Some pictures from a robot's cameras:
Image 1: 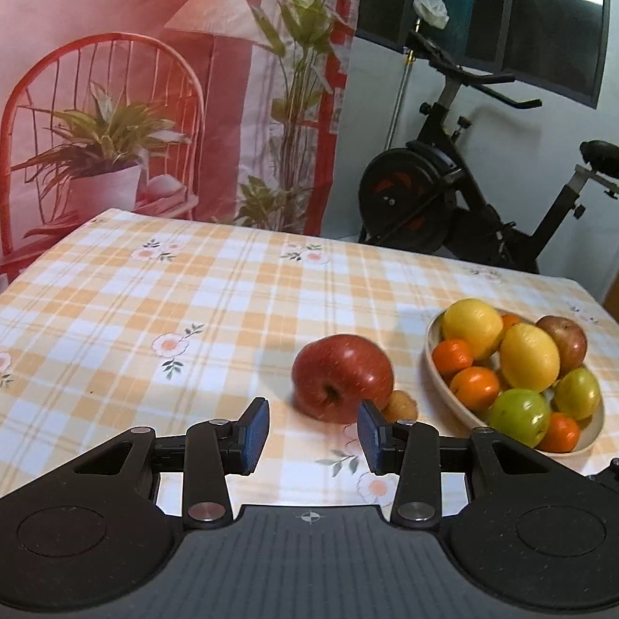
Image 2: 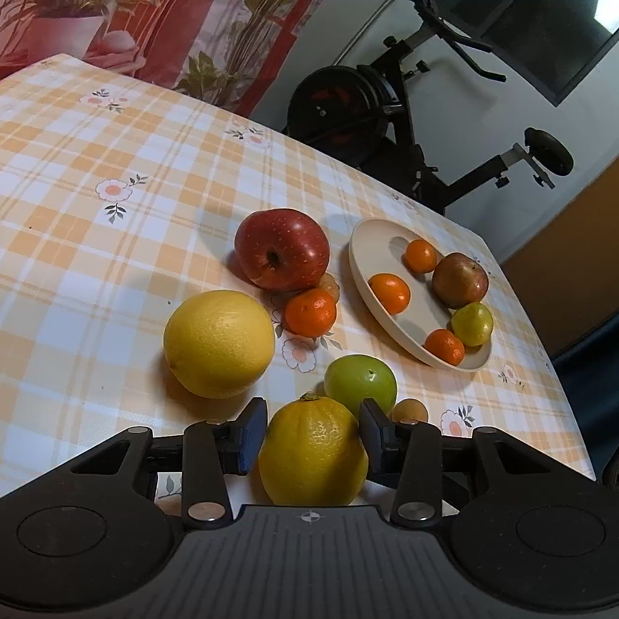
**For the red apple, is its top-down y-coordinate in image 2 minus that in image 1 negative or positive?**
Negative.

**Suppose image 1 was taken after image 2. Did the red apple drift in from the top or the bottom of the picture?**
The top.

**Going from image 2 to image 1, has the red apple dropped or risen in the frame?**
Dropped.

